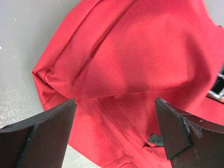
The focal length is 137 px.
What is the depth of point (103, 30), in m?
0.19
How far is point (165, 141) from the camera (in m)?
0.12
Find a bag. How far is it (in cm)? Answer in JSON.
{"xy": [140, 52], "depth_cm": 18.0}
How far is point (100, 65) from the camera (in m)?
0.18
